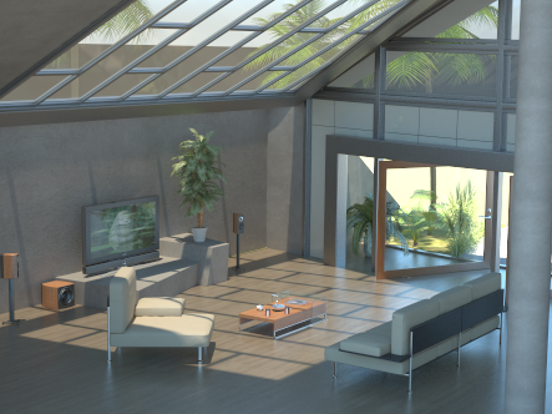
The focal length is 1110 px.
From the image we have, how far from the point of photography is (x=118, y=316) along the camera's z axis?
1342cm

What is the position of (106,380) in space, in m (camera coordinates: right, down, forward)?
(-1.92, 1.98, 12.92)

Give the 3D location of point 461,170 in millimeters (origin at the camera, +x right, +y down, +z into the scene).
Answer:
(3157, -625, 18599)

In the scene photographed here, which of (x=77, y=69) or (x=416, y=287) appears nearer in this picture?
(x=77, y=69)

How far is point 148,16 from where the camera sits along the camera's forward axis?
12961mm

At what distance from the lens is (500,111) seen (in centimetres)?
1673

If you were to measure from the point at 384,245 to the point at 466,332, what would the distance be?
4619mm

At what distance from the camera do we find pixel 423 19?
1760 centimetres

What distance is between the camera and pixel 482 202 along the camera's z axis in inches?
743

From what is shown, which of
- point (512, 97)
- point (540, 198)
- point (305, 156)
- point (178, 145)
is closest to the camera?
point (540, 198)

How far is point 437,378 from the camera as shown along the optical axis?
1293cm

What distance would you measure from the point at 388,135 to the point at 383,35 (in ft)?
5.99

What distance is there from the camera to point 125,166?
57.9 feet

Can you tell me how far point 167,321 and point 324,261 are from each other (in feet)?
19.5

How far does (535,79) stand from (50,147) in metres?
8.73

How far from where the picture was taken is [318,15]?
50.3 ft

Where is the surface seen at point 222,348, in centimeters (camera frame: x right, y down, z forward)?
(-67, 180, 1422)

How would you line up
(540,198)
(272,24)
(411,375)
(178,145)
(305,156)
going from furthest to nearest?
1. (305,156)
2. (178,145)
3. (272,24)
4. (411,375)
5. (540,198)

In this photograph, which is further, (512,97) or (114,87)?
(512,97)

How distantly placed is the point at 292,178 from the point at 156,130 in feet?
10.3

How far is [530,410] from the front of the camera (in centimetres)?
1006

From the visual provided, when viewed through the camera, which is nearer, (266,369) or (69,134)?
(266,369)

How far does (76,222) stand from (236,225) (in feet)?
9.63
